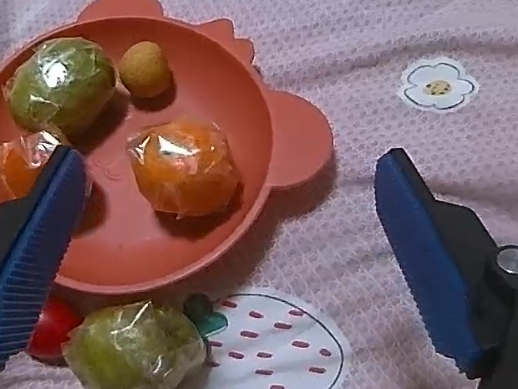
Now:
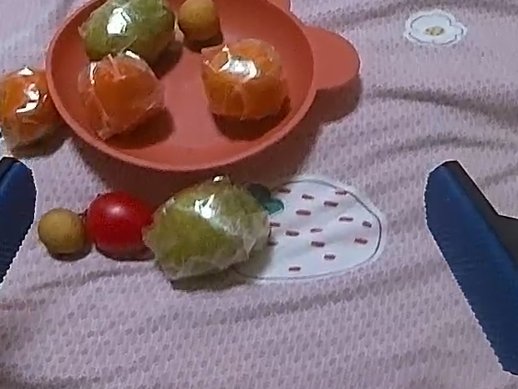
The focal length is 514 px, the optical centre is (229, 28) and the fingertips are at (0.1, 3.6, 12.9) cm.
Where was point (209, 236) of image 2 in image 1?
[125, 373]
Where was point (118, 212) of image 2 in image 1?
[41, 314]
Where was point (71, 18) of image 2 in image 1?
out of view
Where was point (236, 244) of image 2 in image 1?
[157, 382]
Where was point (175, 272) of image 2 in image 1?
out of view
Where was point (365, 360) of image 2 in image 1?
out of view
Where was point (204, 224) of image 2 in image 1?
[119, 359]
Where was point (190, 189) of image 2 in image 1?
[108, 312]
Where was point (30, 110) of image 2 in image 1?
out of view
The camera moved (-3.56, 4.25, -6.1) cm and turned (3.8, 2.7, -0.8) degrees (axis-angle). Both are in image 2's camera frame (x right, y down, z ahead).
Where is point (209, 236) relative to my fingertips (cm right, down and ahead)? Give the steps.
Same point in image 1: (125, 373)
Lens distortion: too large to triangulate
Estimated depth ≈ 19.4 cm
Right of the camera ≈ -0.8 cm
Down from the camera ≈ 8.3 cm
From the fingertips = (right, down, depth) − fingertips = (-0.8, 8.3, 19.4) − (0.1, 3.6, 12.9) = (-0.9, 4.7, 6.5) cm
Between the fingers? no
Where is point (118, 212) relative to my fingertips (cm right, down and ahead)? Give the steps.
Same point in image 1: (41, 314)
Lens distortion: too large to triangulate
Estimated depth ≈ 21.9 cm
Right of the camera ≈ -5.1 cm
Down from the camera ≈ 8.3 cm
From the fingertips = (right, down, depth) − fingertips = (-5.1, 8.3, 21.9) − (0.1, 3.6, 12.9) = (-5.2, 4.7, 9.0) cm
Between the fingers? no
